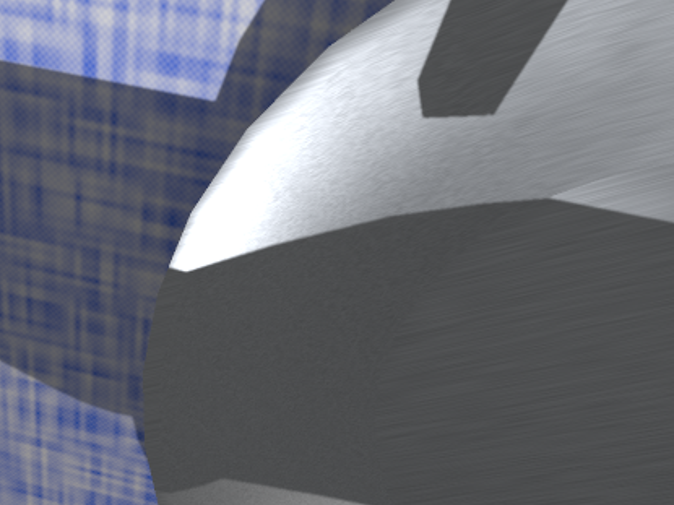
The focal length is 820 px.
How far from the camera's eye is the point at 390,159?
130 millimetres

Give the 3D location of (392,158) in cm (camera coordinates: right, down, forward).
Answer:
(0.9, -1.5, 13.0)

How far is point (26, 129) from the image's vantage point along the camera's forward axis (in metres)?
0.152

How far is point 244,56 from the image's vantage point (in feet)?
0.462

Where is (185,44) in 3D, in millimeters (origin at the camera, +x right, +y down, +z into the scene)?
(-26, -36, 141)

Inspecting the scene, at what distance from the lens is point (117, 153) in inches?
5.98

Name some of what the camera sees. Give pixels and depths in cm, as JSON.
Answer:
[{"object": "plate", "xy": [544, 327], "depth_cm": 15.0}]

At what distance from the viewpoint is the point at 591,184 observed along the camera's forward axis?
138 mm

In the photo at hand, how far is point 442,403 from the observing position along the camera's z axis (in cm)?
16.0

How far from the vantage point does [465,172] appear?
0.134 meters

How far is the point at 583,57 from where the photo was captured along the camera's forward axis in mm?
120
